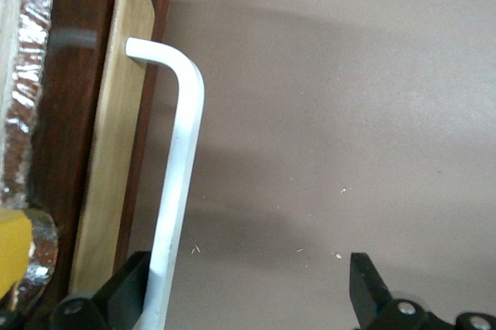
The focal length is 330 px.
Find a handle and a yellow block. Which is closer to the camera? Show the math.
Handle: pixel (148, 51), depth ≈ 13.9 cm
Yellow block: pixel (13, 222), depth ≈ 10.7 cm
Comparison: 10.7 < 13.9
Answer: yellow block
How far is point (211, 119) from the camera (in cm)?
28.2
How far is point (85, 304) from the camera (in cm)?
10.5
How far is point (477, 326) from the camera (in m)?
0.094
